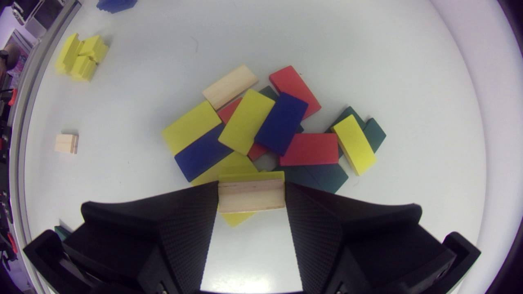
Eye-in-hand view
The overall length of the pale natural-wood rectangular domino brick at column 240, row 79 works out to 4 cm.
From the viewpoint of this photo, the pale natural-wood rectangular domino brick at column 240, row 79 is 14 cm away.
